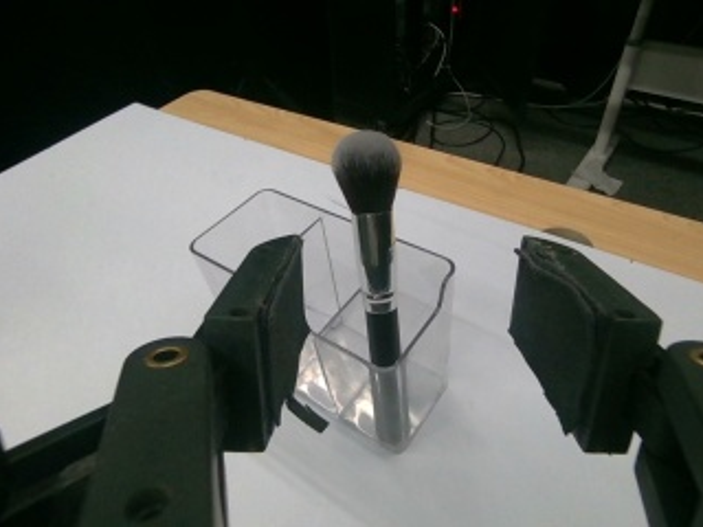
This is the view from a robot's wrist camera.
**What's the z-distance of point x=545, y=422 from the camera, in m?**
0.267

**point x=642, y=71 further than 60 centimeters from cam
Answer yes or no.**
Yes

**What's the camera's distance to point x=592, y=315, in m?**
0.075

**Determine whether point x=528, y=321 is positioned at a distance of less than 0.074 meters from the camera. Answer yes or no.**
No

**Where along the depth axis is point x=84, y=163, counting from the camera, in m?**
0.526

